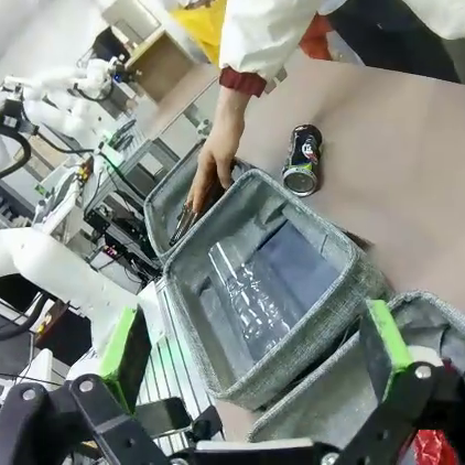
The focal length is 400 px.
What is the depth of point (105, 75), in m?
2.266
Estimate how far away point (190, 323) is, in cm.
50.8
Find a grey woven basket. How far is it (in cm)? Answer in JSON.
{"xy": [253, 208], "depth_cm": 63.0}
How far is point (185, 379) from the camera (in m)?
0.763
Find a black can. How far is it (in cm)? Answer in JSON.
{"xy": [300, 173], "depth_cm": 62.7}
